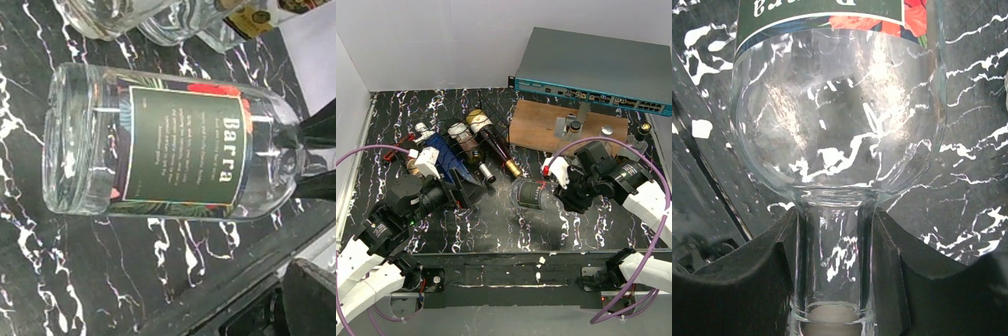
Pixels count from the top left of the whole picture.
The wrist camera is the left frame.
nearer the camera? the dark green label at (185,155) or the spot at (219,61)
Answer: the dark green label at (185,155)
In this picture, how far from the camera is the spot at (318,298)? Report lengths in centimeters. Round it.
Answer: 12cm
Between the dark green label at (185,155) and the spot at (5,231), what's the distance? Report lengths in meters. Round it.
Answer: 0.16m
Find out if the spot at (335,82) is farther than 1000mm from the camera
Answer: no
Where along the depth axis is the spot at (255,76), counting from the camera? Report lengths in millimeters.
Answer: 708mm
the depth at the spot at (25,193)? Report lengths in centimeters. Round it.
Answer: 40cm
